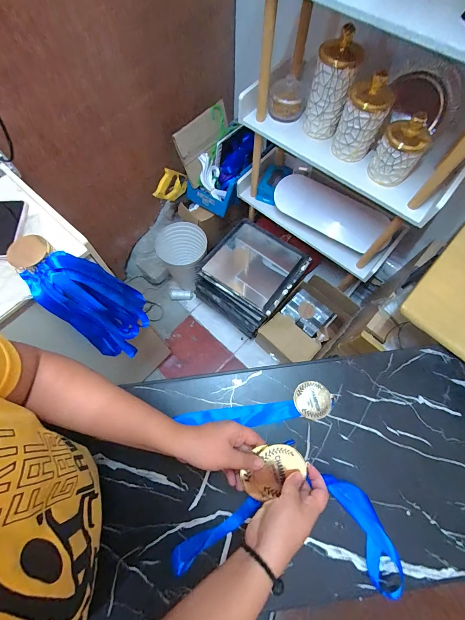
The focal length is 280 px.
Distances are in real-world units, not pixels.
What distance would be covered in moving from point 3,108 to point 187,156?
57.5 cm

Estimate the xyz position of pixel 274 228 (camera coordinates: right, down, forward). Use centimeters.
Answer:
(18.7, -36.2, 124.1)

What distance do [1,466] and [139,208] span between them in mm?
1213

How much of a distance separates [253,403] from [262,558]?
0.289 m

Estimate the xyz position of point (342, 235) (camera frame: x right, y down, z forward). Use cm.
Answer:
(49.1, -33.4, 126.0)

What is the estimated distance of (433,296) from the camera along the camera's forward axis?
2.164ft

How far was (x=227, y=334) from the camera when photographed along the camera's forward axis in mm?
1416

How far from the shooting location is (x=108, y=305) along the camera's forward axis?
26.77 inches

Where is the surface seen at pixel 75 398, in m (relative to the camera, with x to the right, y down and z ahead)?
(-0.196, 0.110, 0.351)

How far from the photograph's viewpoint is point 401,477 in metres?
0.534

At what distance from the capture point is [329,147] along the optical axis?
2.754 feet

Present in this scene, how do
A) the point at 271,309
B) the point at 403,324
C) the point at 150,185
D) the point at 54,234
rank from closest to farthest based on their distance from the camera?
the point at 54,234
the point at 403,324
the point at 271,309
the point at 150,185

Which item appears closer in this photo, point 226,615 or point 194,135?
point 226,615

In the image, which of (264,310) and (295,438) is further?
(264,310)

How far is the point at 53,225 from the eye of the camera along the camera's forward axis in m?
0.620

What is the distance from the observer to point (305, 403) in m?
0.580

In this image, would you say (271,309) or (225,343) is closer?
(271,309)

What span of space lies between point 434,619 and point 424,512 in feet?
1.140

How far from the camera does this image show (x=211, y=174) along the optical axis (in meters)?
1.211

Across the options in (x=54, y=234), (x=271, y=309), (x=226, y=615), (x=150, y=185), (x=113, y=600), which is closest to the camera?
(x=226, y=615)

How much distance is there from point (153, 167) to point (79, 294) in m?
0.800

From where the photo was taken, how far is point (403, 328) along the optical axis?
79.5 centimetres

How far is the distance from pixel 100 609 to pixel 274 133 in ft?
3.930
